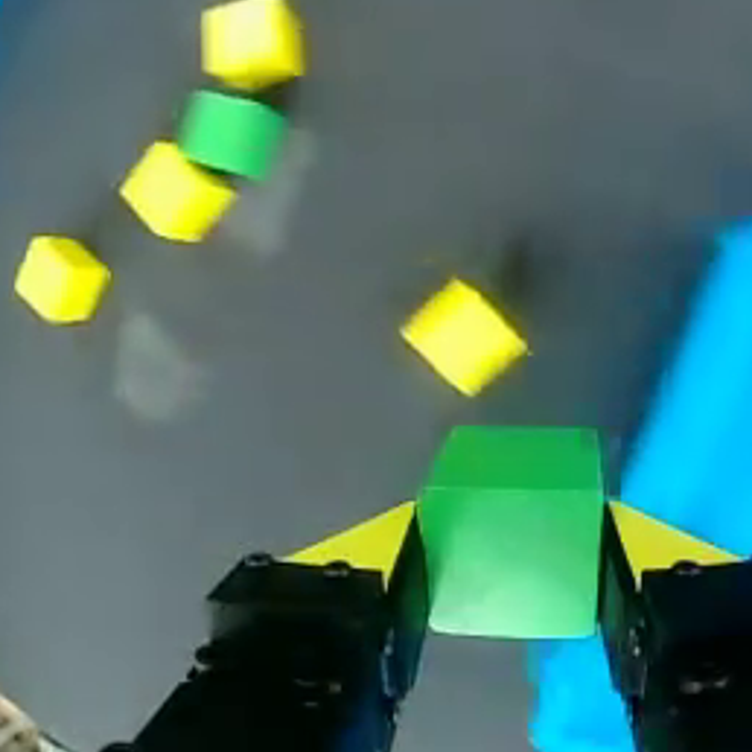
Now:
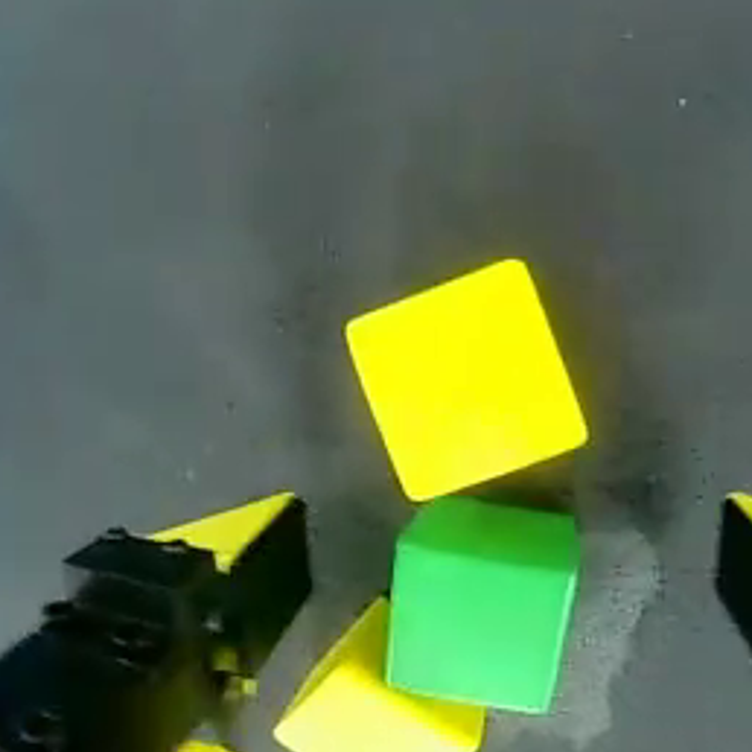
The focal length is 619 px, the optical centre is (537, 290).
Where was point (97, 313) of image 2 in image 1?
[122, 39]
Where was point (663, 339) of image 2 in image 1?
[334, 48]
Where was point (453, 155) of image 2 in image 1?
out of view
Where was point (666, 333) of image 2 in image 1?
[335, 46]
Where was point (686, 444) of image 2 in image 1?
[334, 90]
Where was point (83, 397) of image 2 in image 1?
[104, 75]
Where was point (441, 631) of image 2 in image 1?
[212, 120]
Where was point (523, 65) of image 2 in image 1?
out of view
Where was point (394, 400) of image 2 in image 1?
[222, 39]
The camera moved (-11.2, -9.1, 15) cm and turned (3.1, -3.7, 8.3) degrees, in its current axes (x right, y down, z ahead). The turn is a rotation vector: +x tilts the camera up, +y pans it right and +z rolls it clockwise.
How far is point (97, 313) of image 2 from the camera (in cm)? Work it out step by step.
Same point in image 1: (122, 39)
Lens distortion: too large to triangulate
Estimated depth ~ 11.8 cm
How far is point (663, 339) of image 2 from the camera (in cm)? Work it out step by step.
Same point in image 1: (334, 48)
Lens distortion: too large to triangulate
Estimated depth ~ 11.3 cm
